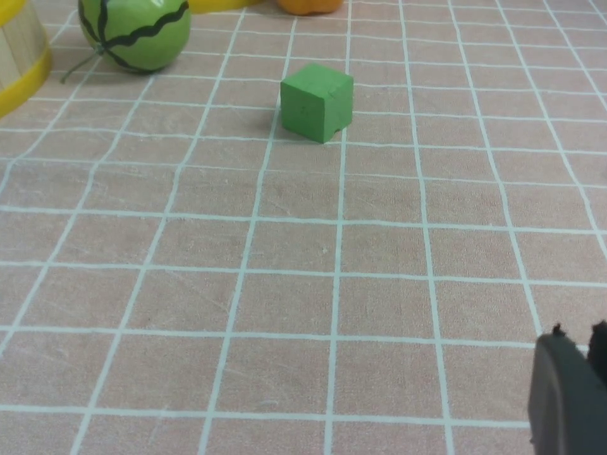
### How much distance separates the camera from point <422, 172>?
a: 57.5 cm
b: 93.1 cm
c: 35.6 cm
c

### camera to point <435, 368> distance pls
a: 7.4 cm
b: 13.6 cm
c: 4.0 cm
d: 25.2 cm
d

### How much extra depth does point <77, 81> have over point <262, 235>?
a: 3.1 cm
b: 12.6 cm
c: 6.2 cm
b

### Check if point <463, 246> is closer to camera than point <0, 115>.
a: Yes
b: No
a

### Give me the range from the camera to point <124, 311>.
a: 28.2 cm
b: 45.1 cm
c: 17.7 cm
a

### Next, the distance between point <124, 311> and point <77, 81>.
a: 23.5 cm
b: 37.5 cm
a

